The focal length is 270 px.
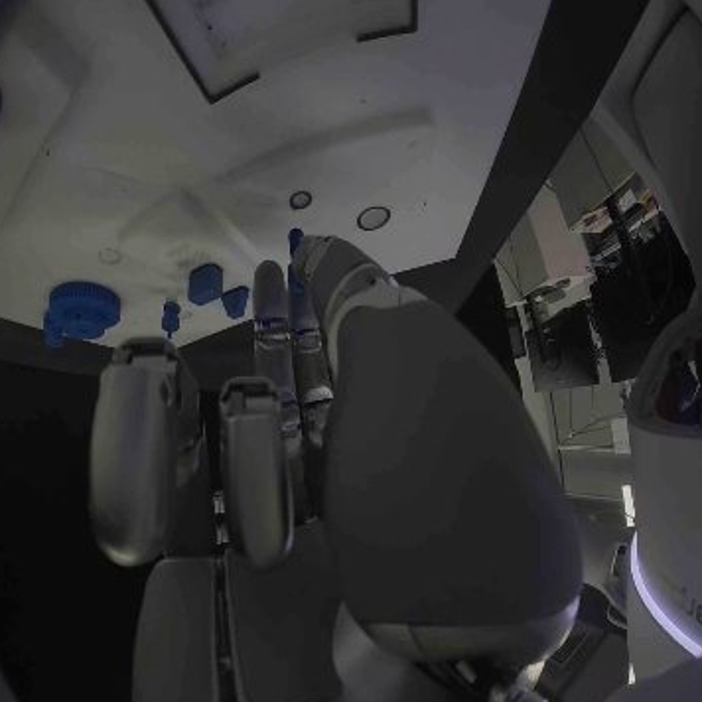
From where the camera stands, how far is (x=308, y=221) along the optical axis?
6.05 inches

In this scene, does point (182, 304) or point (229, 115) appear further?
point (182, 304)

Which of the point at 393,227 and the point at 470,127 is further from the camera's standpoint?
the point at 393,227

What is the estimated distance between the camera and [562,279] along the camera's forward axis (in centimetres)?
119.0

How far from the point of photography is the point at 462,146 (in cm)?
12.7

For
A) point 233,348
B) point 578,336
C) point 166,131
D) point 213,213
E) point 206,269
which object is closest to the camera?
point 166,131

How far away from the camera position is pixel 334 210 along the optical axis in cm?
14.9

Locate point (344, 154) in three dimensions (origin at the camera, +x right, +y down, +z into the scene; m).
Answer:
(-0.004, -0.075, 0.114)

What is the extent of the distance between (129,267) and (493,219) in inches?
11.55

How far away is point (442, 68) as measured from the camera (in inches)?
3.31

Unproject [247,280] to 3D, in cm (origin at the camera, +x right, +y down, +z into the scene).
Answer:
(-8.2, -4.4, 19.8)

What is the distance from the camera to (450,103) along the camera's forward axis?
101mm

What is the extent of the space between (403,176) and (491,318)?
4.840 feet

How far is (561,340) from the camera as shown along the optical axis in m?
1.210

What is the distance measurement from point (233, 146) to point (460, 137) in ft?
0.379

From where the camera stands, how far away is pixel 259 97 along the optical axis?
0.083m

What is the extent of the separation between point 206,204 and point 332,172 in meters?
0.068

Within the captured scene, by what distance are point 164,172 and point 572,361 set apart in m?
1.652

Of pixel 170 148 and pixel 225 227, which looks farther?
pixel 225 227

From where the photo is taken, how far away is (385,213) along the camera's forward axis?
0.537 feet

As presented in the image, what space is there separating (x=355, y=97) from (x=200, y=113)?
0.064 m

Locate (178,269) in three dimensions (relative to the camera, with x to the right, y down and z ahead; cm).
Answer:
(-11.7, -4.5, 15.6)

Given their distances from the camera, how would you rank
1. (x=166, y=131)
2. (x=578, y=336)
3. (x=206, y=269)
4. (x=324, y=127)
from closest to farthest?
(x=166, y=131), (x=324, y=127), (x=206, y=269), (x=578, y=336)
